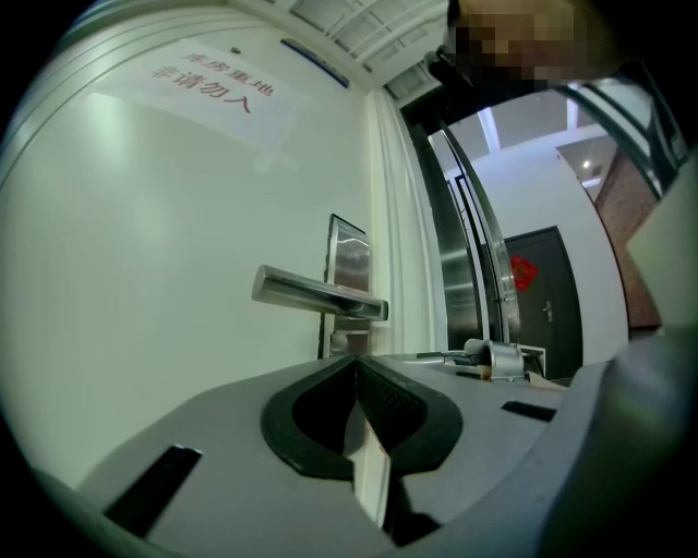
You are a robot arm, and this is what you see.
| pixel <448, 244> depth | 19.3 inches. |
| larger camera distance pixel <323, 280> or pixel <365, 132> | Pixel <365, 132>. |
| depth of pixel <307, 305> | 4.1 inches. |
| pixel <266, 338> to pixel <323, 280> dist | 3.5 inches. |
| pixel <266, 338> observed depth | 5.3 inches. |
| nearest to cam (pixel <263, 262>|pixel <341, 292>) | Pixel <341, 292>. |
| true distance pixel <365, 132> to pixel <263, 262> | 18.2 inches. |
